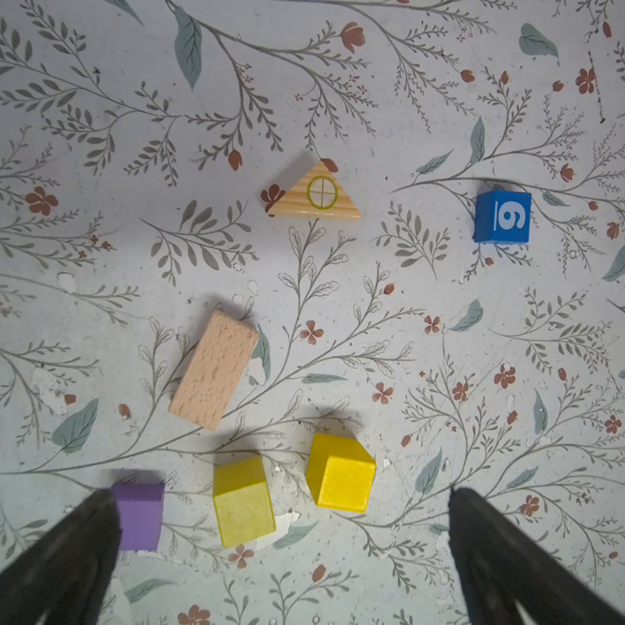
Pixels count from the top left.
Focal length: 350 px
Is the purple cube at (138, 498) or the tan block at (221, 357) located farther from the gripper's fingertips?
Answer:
The purple cube.
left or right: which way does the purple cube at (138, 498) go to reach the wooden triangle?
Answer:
Right.
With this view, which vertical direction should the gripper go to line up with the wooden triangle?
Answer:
Up.
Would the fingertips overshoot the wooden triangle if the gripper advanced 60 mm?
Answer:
No.
